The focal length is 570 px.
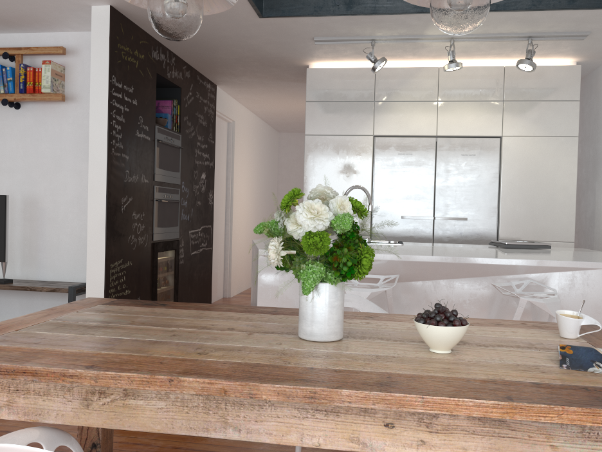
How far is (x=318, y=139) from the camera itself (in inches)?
208

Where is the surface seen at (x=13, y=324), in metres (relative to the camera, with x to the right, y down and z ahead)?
(-0.87, 0.30, 1.73)

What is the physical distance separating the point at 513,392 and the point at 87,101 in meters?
4.26

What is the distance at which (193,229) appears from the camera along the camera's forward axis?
19.0 ft

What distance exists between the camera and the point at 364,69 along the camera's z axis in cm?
521

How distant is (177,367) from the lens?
1.30m

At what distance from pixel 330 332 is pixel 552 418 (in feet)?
2.10

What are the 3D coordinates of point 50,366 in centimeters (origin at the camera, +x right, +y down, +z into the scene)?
(-56, 32, 128)

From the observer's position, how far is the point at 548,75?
4966mm

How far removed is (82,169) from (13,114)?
0.76m

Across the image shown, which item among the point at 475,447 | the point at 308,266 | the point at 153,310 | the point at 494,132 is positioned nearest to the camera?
the point at 475,447

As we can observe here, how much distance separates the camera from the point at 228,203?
723cm

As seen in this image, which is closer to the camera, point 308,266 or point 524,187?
point 308,266

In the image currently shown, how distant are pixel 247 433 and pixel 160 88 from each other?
4.64 meters

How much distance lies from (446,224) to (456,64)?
4.75 ft

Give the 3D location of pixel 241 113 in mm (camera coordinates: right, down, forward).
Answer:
(-784, -1487, 7513)

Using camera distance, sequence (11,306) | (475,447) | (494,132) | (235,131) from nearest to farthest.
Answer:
1. (475,447)
2. (11,306)
3. (494,132)
4. (235,131)

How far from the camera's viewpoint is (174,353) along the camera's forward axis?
1.43 m

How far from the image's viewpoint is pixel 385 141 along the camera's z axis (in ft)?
17.1

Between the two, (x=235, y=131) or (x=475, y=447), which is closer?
(x=475, y=447)

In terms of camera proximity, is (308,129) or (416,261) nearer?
(416,261)

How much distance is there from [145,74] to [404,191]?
96.2 inches

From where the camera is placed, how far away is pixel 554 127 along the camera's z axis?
16.3 ft
